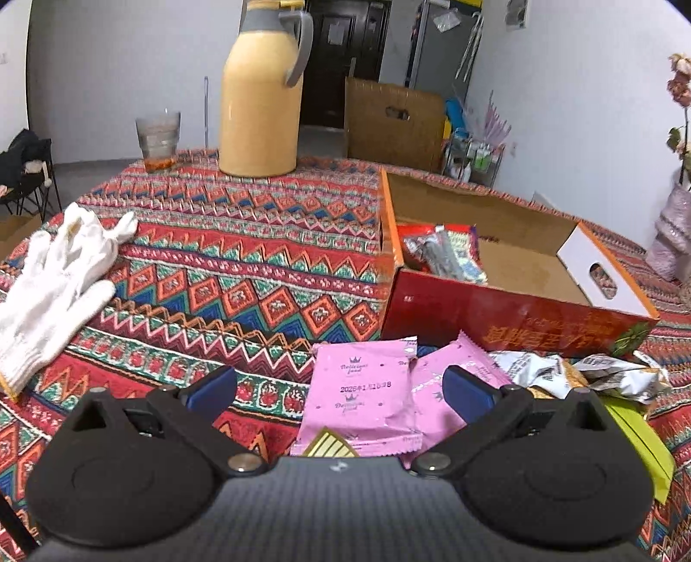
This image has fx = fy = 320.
Question: Identify whichever of the spot at <446, 276> and the pink biscuit packets near <363, 398> lies farther from the camera.
Answer: The spot at <446, 276>.

Question: Tell me if the spot at <366, 285> is farther away than the spot at <560, 133>.
Answer: No.

Question: Estimate the distance between the camera and the spot at <415, 49>.
Answer: 224.9 cm.

Question: Say which is nearer to the lens: the spot at <546, 150> or the spot at <94, 166>.
Answer: The spot at <546, 150>.

Question: Range to the spot at <388, 151>?
Answer: 107.5 cm.

Question: What's the straight distance from the pink biscuit packets near <363, 398> over to the spot at <415, 49>?
Answer: 309.4 cm.

